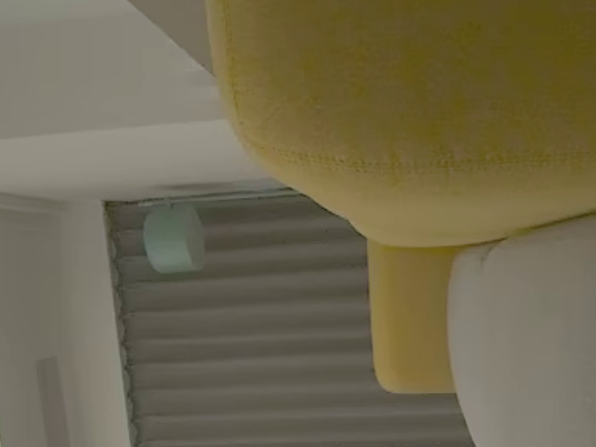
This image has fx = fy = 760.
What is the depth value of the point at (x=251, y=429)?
392 centimetres
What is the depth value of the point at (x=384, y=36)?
62 centimetres
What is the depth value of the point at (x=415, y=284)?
293 centimetres
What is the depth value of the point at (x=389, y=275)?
296 centimetres
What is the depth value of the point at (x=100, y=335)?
404 centimetres
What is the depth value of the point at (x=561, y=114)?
60 centimetres
